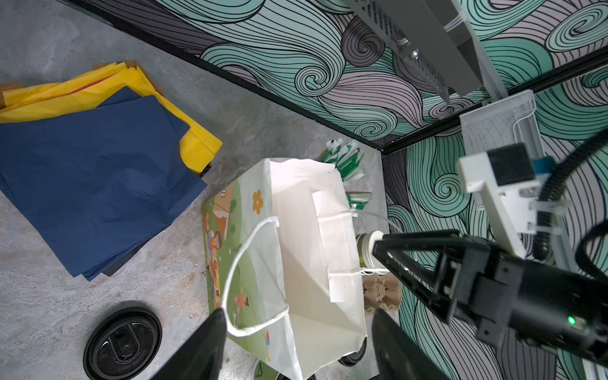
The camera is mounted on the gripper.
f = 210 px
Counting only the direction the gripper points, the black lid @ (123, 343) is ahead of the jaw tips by 12.5 centimeters.
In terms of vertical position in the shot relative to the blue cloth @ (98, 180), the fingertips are further down.
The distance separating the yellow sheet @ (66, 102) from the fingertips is 44.7 centimeters.
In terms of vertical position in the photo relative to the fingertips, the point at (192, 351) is further down.
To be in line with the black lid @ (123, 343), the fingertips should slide 24.9 centimeters left.
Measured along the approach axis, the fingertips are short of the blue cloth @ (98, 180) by 21.2 centimeters.
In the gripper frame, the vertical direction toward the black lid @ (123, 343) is down.
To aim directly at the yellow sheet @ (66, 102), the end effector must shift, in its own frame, up.
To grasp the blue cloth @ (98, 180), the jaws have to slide left.
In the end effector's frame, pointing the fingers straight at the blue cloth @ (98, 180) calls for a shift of 27.3 centimeters left and 2.5 centimeters down.
